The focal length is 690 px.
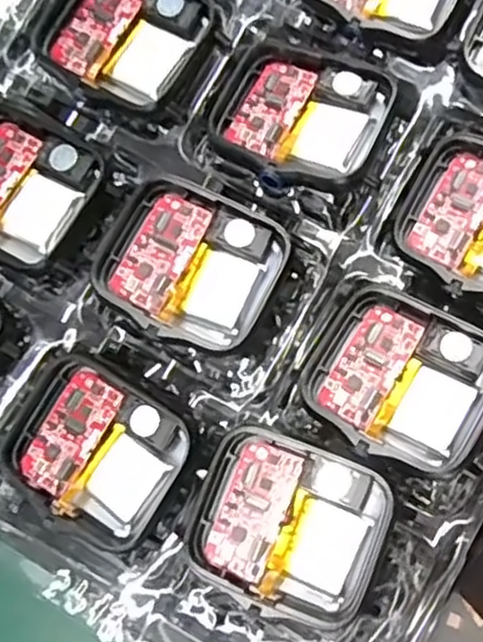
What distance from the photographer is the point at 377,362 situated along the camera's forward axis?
0.533 ft

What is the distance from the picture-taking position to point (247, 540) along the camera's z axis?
157mm

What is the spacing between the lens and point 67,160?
18.6 cm

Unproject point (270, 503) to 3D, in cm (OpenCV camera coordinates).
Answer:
(0.7, 4.2, 15.7)

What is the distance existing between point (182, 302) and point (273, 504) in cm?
5.4

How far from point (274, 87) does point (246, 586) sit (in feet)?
0.41

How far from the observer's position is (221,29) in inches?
7.36

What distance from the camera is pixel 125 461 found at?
0.17 metres

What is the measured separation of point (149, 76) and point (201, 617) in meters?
0.14

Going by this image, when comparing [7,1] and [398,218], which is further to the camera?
[7,1]

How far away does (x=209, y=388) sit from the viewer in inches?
6.98

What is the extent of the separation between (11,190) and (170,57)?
0.05 m

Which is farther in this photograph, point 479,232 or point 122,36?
point 122,36

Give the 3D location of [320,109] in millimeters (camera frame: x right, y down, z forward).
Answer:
(21, -55, 182)

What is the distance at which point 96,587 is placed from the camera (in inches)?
6.48

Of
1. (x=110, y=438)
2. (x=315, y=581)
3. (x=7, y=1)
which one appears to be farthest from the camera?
(x=7, y=1)

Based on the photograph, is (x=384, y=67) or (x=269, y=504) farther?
(x=384, y=67)

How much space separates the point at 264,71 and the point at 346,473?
10.8 cm

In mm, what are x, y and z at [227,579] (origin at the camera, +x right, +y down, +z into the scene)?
(-3, 58, 155)

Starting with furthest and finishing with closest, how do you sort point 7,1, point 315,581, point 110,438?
1. point 7,1
2. point 110,438
3. point 315,581

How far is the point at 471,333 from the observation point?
0.518 ft

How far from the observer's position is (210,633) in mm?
163
